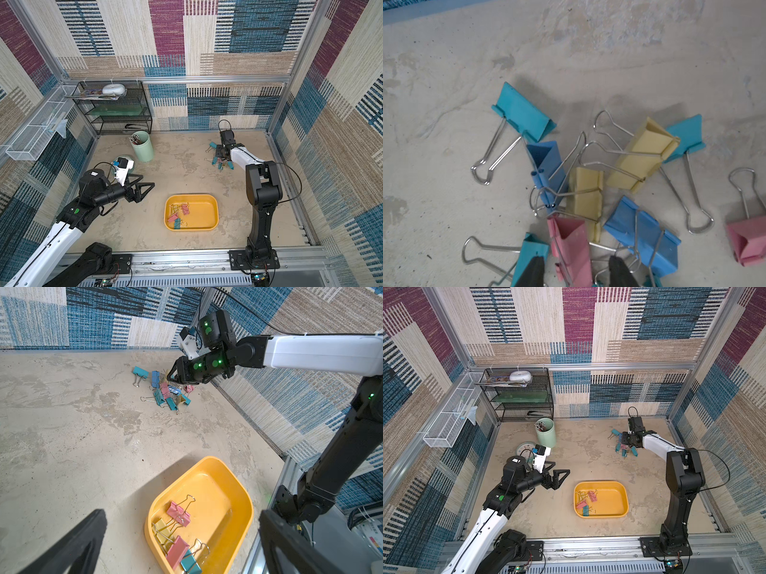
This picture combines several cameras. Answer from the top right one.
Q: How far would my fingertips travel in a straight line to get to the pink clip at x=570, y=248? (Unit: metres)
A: Looks like 0.029 meters.
